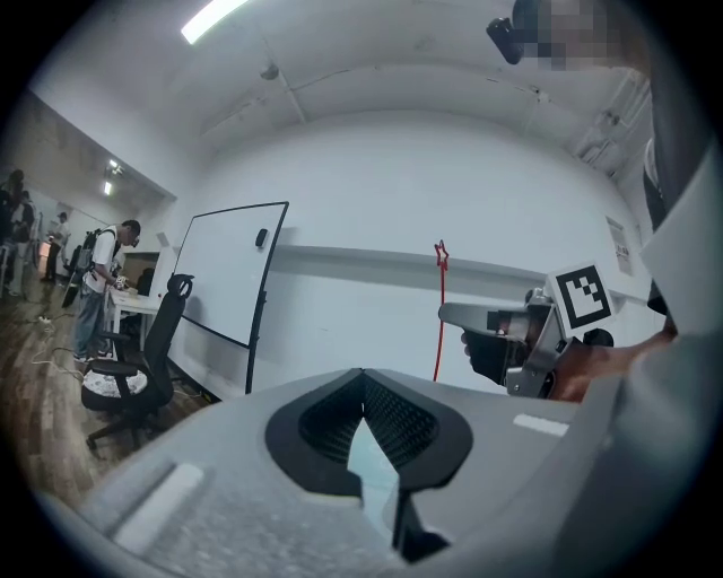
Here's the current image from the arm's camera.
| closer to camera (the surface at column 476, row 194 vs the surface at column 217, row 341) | The surface at column 476, row 194. |
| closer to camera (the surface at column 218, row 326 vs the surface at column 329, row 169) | The surface at column 218, row 326. |
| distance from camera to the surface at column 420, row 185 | 1.004 m. |
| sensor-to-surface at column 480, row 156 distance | 0.979 m. |
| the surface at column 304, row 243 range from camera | 1.056 m. |
